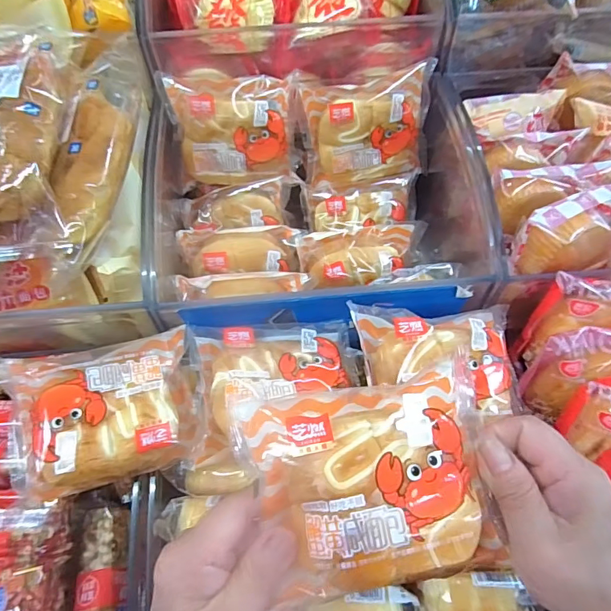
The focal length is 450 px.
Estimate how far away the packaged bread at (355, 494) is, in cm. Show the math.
Opposite edges: (240, 450), (511, 388)
True span ~ 15.1 cm
Span in the image = sqrt((511 - 240)**2 + (450 - 388)**2) = 278 px
Depth = focal length * true span / span in the image = 450 * 15.1 / 278 = 24.4 cm
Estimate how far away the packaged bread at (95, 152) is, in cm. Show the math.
Opposite edges: (125, 74), (72, 253)
True span ~ 14.7 cm
Span in the image = sqrt((125 - 72)**2 + (253 - 74)**2) = 187 px
Depth = focal length * true span / span in the image = 450 * 14.7 / 187 = 35.4 cm
